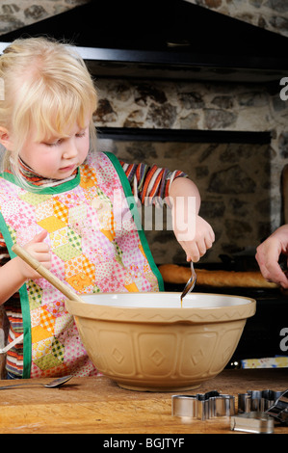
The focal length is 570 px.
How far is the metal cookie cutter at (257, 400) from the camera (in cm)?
78.4
